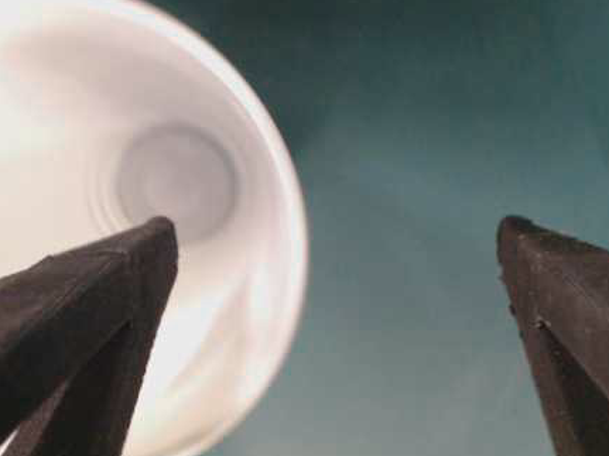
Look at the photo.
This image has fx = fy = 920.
cup position in the image:
78,133
